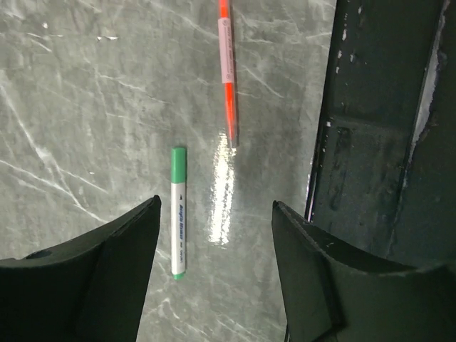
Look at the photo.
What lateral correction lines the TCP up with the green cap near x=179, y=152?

3.6 cm to the left

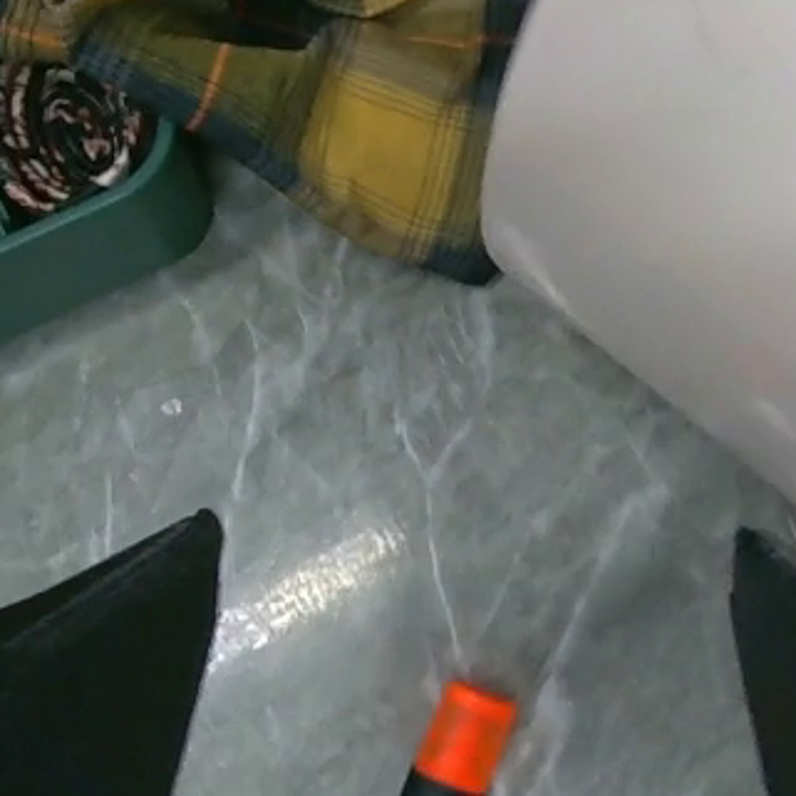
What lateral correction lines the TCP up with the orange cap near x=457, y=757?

1.4 cm to the left

